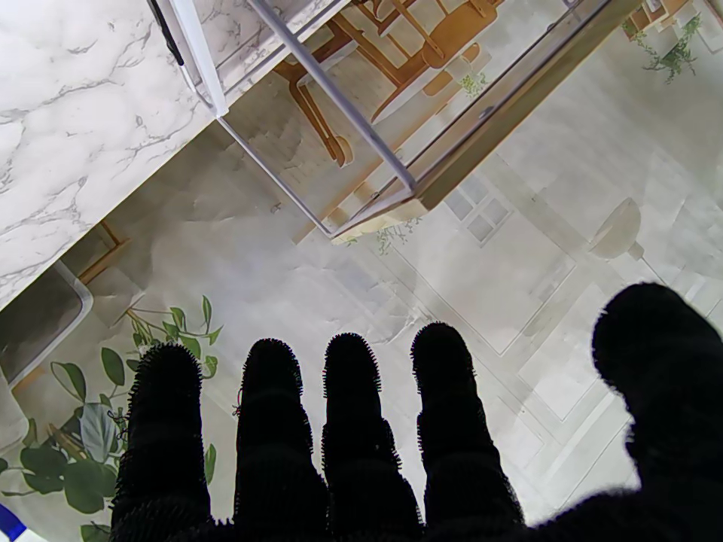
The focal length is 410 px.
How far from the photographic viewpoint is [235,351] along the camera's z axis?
0.622 m

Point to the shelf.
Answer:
(469, 142)

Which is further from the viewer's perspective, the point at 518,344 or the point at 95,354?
the point at 518,344

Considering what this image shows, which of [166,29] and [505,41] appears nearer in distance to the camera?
[166,29]

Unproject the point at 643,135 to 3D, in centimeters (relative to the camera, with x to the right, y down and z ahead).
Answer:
(55.4, -26.7, 79.4)

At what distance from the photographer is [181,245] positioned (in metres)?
0.623

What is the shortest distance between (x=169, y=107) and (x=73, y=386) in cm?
47.2

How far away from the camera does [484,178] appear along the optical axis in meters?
0.722

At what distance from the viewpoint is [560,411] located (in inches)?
27.29

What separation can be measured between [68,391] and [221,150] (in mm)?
422

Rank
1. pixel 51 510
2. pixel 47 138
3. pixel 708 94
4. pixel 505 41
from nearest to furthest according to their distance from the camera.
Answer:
pixel 47 138 < pixel 51 510 < pixel 505 41 < pixel 708 94

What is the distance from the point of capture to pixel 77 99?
26.3 cm

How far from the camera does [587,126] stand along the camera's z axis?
2.548 feet

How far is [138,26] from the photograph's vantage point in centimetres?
25.2

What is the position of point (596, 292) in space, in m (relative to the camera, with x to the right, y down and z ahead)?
(0.417, 0.038, 0.719)

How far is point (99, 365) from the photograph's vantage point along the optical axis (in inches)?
23.97

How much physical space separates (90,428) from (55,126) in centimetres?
51.2

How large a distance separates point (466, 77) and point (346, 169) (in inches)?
11.30
